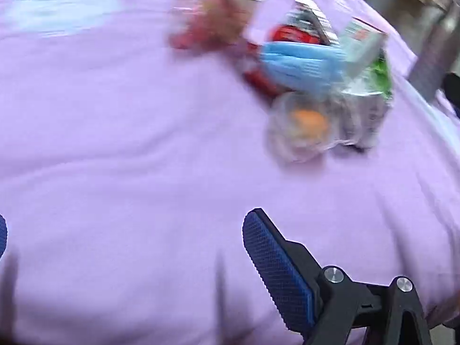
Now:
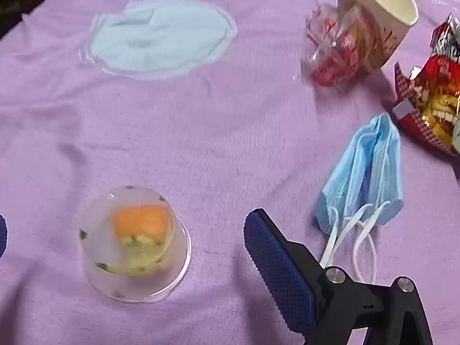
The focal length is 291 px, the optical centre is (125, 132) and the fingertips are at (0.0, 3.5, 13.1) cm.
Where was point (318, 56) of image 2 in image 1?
[176, 24]
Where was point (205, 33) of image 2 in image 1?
[97, 9]
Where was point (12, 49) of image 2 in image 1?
out of view
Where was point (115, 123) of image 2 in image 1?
[10, 63]
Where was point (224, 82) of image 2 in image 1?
[99, 41]
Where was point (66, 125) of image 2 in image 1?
out of view
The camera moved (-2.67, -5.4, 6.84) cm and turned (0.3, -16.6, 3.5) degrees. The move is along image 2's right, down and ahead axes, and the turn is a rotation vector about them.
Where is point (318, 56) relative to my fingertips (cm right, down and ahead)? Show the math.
Same point in image 1: (176, 24)
Lens distortion: too large to triangulate
Depth ~ 18.3 cm
Right of the camera ~ 14.8 cm
Down from the camera ~ -5.9 cm
From the fingertips = (right, down, depth) - fingertips = (14.8, -5.9, 18.3) - (0.0, 3.5, 13.1) = (14.8, -9.4, 5.2) cm
Is that point where the fingertips would close? no
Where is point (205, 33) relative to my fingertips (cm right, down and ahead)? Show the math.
Same point in image 1: (97, 9)
Lens distortion: too large to triangulate
Depth ~ 26.6 cm
Right of the camera ~ 7.8 cm
Down from the camera ~ -9.7 cm
From the fingertips = (right, down, depth) - fingertips = (7.8, -9.7, 26.6) - (0.0, 3.5, 13.1) = (7.8, -13.2, 13.5) cm
Is that point where the fingertips would close? no
